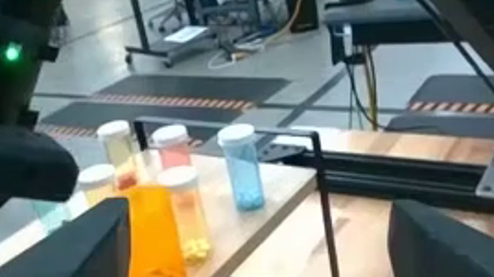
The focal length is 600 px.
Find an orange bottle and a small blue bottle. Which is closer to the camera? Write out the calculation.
Orange bottle: pixel (155, 250), depth ~ 36.1 cm
Small blue bottle: pixel (236, 135), depth ~ 43.3 cm
Compare the depths: 36.1 < 43.3
Closer: orange bottle
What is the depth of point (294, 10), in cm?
451.6
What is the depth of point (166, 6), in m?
5.078
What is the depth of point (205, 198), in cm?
47.9
